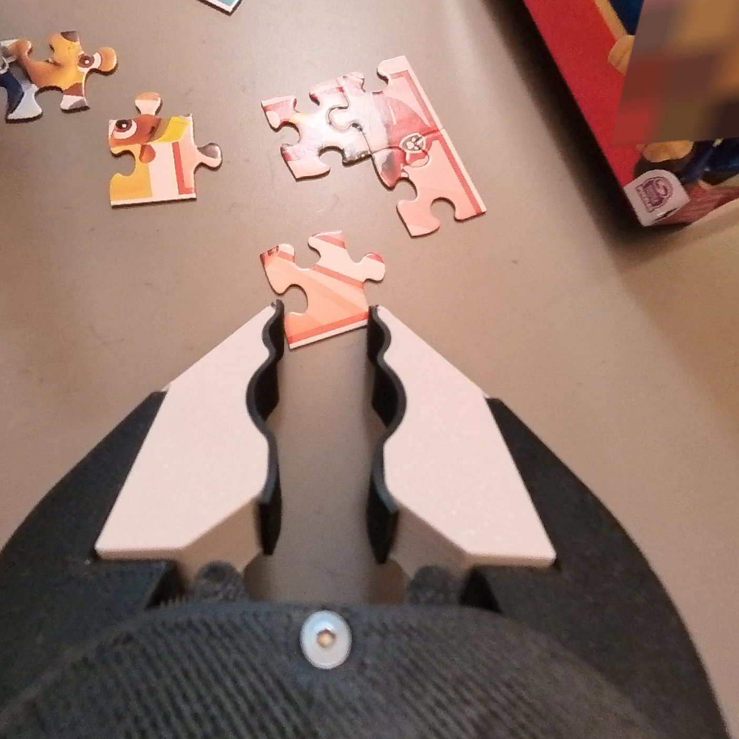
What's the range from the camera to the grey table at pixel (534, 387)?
16.1 cm

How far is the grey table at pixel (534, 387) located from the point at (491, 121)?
11.3 cm

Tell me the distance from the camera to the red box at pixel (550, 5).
16.4 cm

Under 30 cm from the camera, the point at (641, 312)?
yes

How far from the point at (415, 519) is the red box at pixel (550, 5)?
20.0 cm

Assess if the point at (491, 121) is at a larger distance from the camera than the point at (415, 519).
yes

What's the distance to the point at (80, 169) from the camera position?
15.1 cm

